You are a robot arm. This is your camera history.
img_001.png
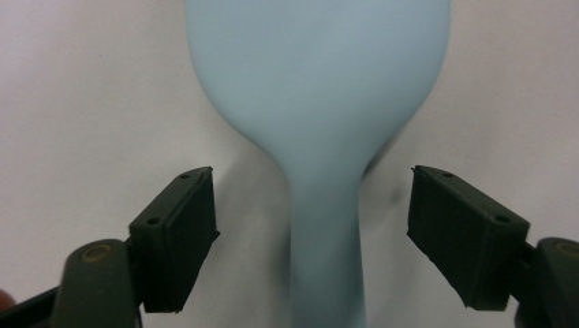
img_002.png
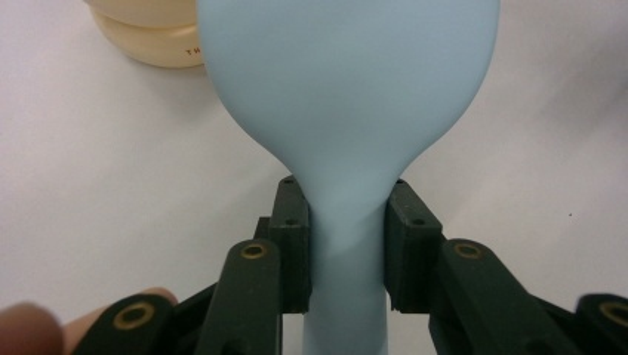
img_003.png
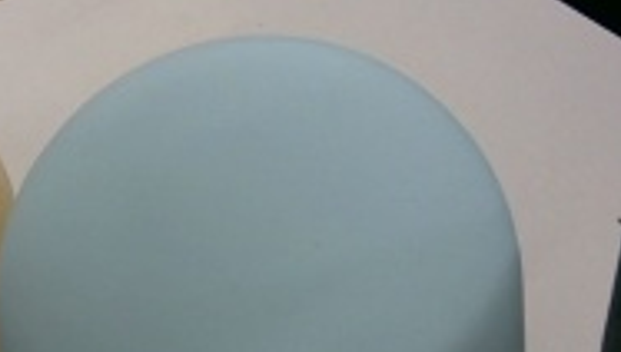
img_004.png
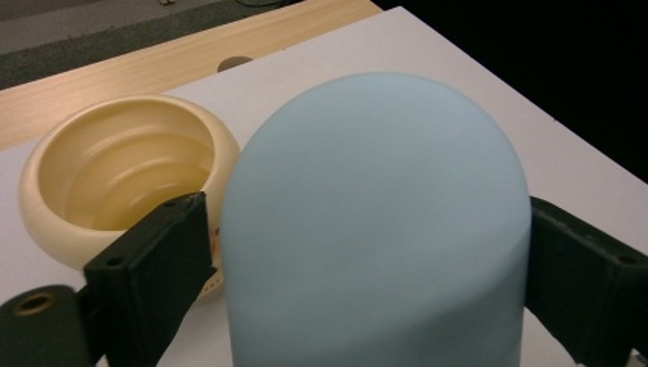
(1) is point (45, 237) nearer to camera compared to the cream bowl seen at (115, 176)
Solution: yes
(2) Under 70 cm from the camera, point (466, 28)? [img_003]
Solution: yes
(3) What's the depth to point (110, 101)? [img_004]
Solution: 17.7 cm
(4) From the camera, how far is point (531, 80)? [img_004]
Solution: 82.3 cm
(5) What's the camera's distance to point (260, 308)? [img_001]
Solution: 12.2 cm
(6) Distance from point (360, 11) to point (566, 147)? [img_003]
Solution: 13.0 cm
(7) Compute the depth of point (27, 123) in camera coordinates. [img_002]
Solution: 19.3 cm
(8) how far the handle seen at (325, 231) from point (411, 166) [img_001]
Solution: 5.6 cm
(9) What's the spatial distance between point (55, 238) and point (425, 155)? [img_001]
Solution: 15.4 cm
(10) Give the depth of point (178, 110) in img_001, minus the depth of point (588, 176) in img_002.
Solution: -8.8 cm
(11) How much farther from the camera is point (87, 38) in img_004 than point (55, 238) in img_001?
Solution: 116.4 cm
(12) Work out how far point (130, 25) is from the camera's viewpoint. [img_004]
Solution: 136.6 cm
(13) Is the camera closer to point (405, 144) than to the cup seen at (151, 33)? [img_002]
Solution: yes
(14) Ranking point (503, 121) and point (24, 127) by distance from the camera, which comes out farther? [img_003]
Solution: point (503, 121)
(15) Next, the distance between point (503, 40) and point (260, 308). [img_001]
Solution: 14.6 cm
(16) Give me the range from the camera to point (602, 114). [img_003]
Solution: 40.2 cm
